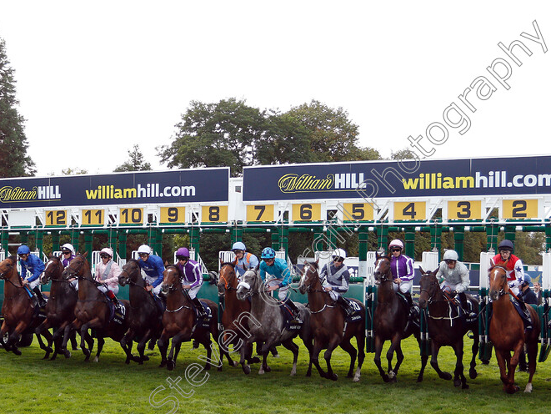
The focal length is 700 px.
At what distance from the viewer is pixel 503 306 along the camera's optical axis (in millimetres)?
9607

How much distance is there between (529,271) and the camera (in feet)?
90.6

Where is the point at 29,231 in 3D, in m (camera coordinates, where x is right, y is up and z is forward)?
(-5.72, -0.57, 16.37)

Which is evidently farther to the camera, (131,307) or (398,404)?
(131,307)

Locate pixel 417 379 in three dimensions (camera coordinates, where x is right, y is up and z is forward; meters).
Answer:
(2.23, -2.71, 11.11)

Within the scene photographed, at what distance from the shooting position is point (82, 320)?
1208 centimetres

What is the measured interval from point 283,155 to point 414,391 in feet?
89.4

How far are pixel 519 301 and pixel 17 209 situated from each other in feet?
37.9

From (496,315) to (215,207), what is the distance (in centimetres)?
652

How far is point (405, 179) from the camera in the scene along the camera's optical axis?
12252 mm

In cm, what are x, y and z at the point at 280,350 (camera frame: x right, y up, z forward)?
(11, -328, 1616)

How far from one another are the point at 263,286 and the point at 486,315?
11.0 ft

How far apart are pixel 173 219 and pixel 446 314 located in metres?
6.58

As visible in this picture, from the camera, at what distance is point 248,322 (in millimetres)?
10952

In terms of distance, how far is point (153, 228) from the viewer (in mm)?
14740

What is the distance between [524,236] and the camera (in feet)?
202

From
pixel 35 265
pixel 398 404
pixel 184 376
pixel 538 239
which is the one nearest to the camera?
pixel 398 404

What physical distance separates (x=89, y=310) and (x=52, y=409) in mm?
3606

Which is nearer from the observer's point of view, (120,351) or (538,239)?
(120,351)

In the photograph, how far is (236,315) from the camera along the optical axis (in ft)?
36.4

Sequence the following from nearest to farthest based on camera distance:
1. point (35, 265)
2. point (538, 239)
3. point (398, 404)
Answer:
point (398, 404)
point (35, 265)
point (538, 239)

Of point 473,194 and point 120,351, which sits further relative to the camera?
point 120,351

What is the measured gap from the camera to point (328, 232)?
1377 centimetres
